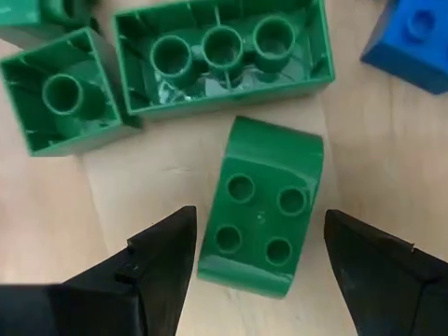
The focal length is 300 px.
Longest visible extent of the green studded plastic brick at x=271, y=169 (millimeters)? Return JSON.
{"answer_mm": 58}

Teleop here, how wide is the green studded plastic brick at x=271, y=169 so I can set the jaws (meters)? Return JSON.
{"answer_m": 0.032}

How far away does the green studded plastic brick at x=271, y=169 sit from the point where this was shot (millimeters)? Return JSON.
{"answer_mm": 101}

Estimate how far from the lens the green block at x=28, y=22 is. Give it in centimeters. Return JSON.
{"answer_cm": 8.9}

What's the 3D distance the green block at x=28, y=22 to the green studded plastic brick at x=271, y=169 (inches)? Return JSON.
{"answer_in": 3.4}

